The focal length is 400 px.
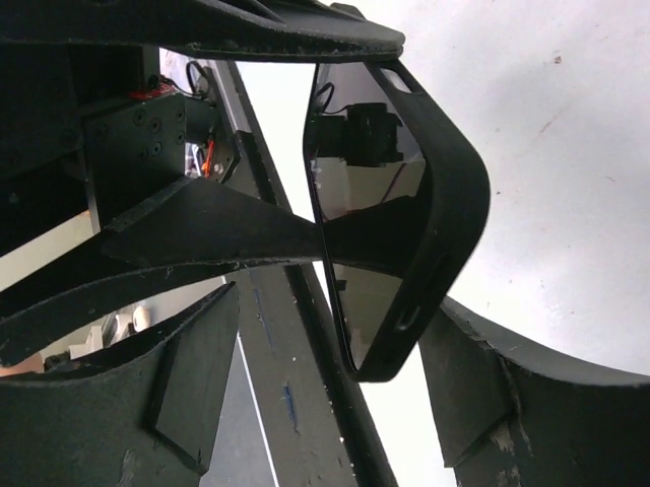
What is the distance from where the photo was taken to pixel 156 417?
7.9cm

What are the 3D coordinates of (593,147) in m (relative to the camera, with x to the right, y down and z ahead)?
(0.135, -0.050, 0.201)

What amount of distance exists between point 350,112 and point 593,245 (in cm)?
14.9

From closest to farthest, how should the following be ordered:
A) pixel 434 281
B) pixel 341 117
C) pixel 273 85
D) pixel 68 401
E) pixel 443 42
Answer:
pixel 68 401 → pixel 434 281 → pixel 341 117 → pixel 443 42 → pixel 273 85

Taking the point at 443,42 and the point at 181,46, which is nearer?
the point at 181,46

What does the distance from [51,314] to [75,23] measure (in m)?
0.08

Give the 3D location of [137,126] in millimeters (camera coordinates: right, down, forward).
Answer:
(-67, -42, 138)

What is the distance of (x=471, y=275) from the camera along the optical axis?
9.85 inches

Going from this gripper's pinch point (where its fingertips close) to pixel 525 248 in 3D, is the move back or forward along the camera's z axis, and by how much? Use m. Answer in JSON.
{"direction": "forward", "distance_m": 0.075}

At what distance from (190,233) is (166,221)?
0.01 meters

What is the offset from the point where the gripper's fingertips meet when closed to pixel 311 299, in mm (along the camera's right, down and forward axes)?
(-16, 35, 230)

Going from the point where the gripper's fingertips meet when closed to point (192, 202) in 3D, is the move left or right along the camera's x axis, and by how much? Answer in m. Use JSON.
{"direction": "left", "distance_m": 0.053}

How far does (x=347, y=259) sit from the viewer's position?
127 mm

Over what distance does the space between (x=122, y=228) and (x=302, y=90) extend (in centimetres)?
31.2

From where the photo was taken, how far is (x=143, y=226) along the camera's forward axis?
0.458ft

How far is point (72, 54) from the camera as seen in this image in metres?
0.11

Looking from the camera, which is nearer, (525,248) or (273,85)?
(525,248)

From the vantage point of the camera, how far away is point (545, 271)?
0.22 meters

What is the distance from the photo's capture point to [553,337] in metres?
0.21

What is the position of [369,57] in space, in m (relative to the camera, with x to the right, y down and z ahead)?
(0.011, -0.054, 0.112)

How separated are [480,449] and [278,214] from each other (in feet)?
0.35

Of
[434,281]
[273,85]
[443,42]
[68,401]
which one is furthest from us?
[273,85]

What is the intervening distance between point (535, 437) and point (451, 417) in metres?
0.05

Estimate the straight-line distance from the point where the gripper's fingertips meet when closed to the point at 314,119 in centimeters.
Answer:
7.9

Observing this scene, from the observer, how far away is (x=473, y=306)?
0.813 feet

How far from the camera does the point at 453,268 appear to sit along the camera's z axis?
0.278ft
